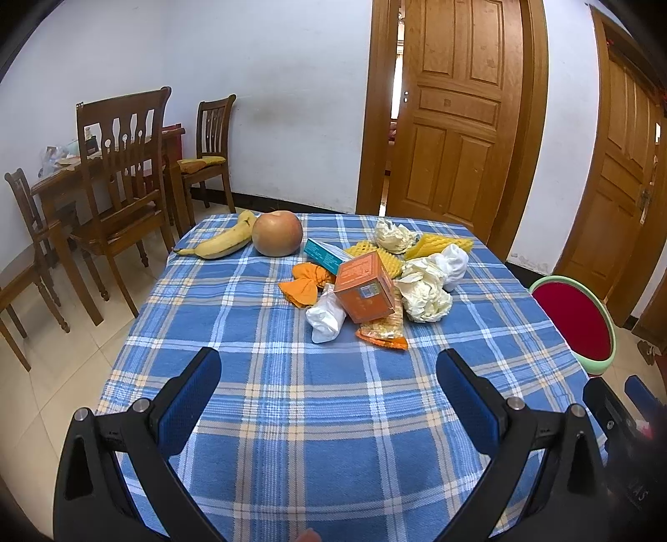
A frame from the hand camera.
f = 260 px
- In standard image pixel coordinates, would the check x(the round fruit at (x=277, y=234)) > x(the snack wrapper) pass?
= no
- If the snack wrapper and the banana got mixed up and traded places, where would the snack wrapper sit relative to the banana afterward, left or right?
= left
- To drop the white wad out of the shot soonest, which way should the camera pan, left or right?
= left
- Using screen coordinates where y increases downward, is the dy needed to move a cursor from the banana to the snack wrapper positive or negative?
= positive
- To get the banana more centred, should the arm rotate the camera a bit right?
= no
